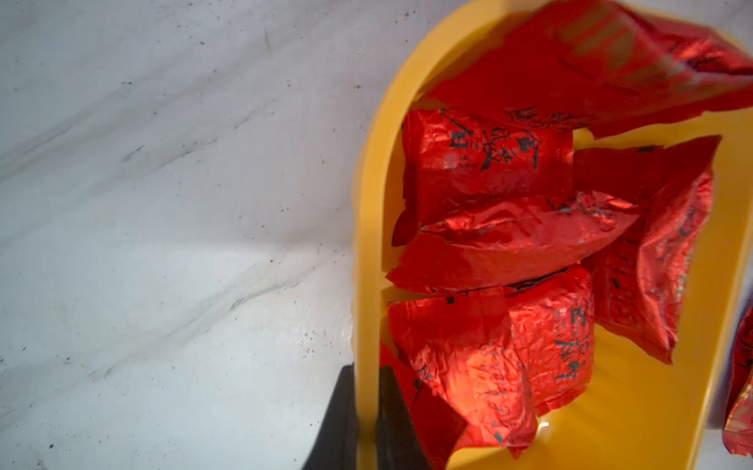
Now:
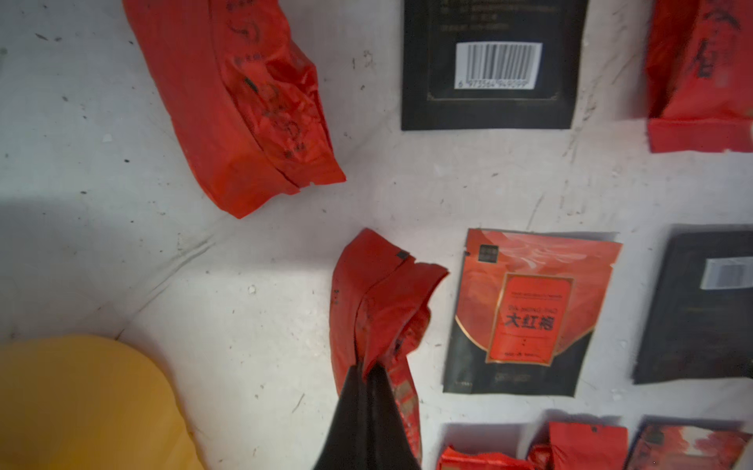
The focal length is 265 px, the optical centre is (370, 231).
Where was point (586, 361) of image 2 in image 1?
out of view
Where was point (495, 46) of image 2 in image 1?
out of view
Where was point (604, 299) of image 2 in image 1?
out of view
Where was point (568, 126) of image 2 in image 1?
out of view
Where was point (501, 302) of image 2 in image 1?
out of view
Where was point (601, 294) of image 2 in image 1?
out of view
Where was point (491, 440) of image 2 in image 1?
out of view
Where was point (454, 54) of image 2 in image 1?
out of view
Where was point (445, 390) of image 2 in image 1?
out of view
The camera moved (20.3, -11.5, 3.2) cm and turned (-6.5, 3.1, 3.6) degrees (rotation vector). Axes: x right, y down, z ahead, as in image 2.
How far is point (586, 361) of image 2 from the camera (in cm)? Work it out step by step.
Match in image 1: out of view, so can't triangulate
Depth by eye ≈ 15.5 cm
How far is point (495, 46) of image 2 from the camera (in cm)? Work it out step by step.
Match in image 1: out of view, so can't triangulate
Depth by eye ≈ 10.9 cm
